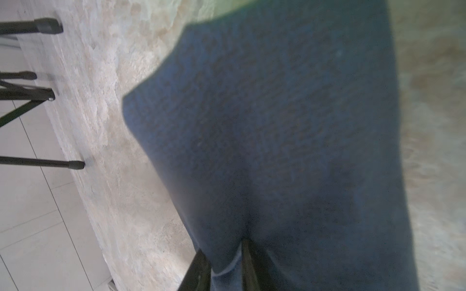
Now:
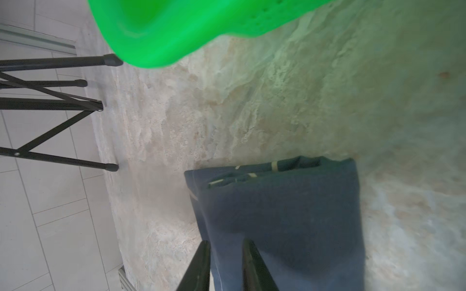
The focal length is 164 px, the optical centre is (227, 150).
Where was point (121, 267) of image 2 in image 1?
[111, 280]
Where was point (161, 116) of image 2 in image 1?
[112, 80]
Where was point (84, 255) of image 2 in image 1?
[63, 273]
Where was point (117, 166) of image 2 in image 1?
[83, 163]
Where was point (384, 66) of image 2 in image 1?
out of view
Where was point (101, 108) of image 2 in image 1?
[52, 97]
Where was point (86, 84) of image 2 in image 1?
[35, 77]
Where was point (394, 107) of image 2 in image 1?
out of view
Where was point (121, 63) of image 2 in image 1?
[60, 30]
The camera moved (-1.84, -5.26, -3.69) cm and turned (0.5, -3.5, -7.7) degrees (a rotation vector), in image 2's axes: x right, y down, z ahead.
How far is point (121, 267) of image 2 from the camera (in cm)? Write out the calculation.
In image 1: (111, 280)
Lens distortion: small, but non-square pixels can throw off triangulation
Depth by eye ≈ 64.7 cm
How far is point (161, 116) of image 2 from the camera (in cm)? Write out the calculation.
In image 1: (112, 80)
Lens distortion: small
Corrected for the turn = (112, 80) rotated by (-0.5, 3.5, 7.7) degrees = (136, 71)
Shift in y = 71 − 116 = -45 px
Pixels from centre = 71 − 150 = -79 px
Depth = (focal length × move down − pixels from centre × move ahead) ÷ shift = (164 × (-5.26) − (-79) × (-3.69)) ÷ (-45) = (-862.64 − 291.51) ÷ (-45) = -1154.15 ÷ (-45) = 25.6 cm
